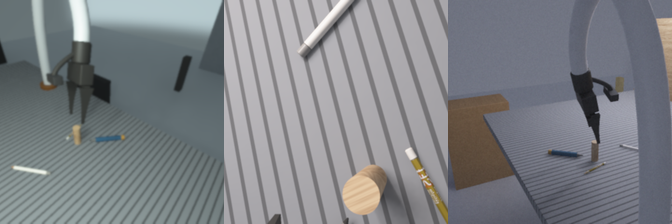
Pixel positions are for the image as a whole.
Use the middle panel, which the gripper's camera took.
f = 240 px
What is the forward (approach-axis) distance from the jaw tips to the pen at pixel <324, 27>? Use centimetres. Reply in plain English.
Depth-wise, along the approach, the pen at pixel <324, 27> lies in front of the fingers by 13.8 cm.
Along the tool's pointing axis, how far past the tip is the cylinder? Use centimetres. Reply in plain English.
Along the gripper's pointing direction, the cylinder lies ahead of the fingertips by 3.1 cm.
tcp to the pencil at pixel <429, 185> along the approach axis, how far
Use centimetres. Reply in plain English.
The axial distance from the jaws to the pencil at pixel <429, 185> is 7.9 cm.
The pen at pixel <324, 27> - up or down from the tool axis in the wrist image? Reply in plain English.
Going by the hand-eye camera, the hand must shift toward the pen at pixel <324, 27> up.
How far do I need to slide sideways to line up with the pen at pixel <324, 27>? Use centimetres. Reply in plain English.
I need to move sideways to line up with the pen at pixel <324, 27>, and the move is 3.4 cm left.
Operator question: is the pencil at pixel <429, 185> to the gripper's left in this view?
No
